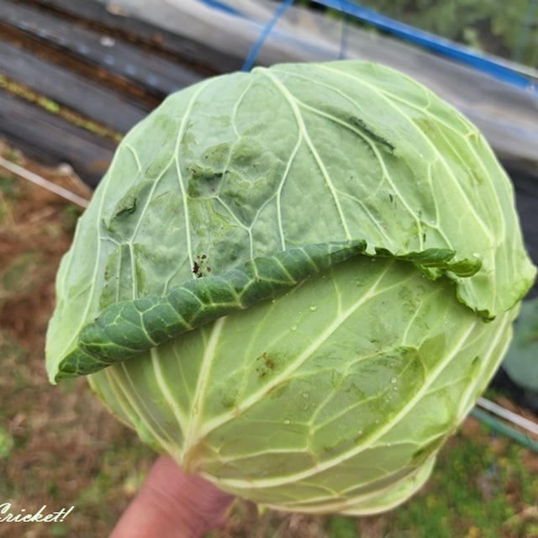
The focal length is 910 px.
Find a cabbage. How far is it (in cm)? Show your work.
Location: (295, 282)
Opposite edges: (53, 380), (510, 188)
Size in pixels = sqrt((510 - 53)**2 + (380 - 188)**2) = 496 px
Physical size ~ 19.5 cm
Distance from the camera = focal length * physical size / size in pixels = 910 * 19.5 / 496 = 35.8 cm
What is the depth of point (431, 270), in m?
0.345
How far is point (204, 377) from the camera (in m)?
0.359
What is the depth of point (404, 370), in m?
0.354
